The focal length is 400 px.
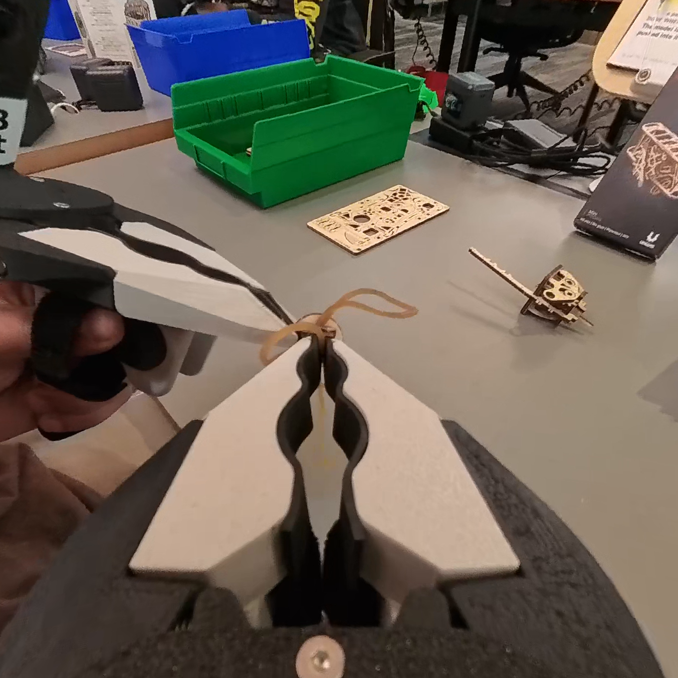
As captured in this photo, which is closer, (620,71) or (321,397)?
(321,397)

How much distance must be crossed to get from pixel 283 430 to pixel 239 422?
1.1cm

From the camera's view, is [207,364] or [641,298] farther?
[641,298]

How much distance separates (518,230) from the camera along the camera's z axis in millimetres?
511

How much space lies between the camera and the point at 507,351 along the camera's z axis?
0.356m

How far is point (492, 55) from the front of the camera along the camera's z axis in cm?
374.2

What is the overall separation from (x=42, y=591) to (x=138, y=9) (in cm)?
125.2

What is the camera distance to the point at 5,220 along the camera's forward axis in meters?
0.149

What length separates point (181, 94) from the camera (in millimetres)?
595

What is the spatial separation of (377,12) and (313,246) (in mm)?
1373

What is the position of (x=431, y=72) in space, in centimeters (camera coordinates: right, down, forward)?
(56.7, -161.5, 273.9)

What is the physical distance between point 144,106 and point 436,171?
1.864ft

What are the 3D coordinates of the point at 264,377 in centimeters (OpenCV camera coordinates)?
(-2.1, 1.2, 11.0)

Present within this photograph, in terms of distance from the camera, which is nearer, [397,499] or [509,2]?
[397,499]

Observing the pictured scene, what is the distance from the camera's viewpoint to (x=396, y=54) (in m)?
4.038

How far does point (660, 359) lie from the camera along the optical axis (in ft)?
1.149

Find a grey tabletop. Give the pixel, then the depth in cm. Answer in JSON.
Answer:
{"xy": [523, 424], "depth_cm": 29.7}

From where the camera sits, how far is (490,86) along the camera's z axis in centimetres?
65.4
